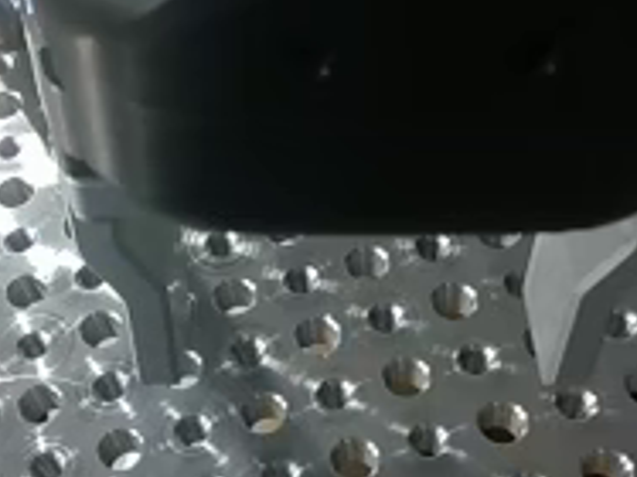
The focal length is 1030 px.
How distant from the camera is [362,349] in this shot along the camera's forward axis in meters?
0.204

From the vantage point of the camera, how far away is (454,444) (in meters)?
0.190

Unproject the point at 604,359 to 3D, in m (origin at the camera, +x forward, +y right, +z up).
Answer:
(0.198, 0.054, -0.023)

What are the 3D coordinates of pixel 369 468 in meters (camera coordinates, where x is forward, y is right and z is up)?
(0.189, 0.009, -0.042)

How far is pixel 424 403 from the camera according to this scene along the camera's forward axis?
0.641 ft

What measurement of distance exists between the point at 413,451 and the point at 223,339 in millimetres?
45

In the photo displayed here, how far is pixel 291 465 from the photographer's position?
190mm

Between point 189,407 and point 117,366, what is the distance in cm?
1.8

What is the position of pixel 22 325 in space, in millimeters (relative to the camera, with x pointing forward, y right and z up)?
(213, -62, -18)

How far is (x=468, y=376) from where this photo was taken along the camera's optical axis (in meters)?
0.198

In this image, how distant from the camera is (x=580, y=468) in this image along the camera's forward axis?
186 millimetres

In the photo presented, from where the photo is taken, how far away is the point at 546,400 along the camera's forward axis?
7.63 inches

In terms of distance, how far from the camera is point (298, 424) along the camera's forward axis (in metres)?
0.195

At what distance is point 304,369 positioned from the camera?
0.662 feet
